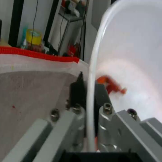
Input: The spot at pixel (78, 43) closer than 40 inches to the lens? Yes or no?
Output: no
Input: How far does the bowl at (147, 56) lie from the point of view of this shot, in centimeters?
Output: Approximately 20.1 centimeters.
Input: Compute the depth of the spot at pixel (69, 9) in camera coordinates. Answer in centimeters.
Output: I'd estimate 169.6 centimeters.
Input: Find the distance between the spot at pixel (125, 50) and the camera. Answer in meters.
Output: Maybe 0.195 meters.
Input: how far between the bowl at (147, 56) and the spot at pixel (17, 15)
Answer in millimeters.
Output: Somewhere around 795 millimeters.
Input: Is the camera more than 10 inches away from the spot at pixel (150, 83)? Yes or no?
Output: no
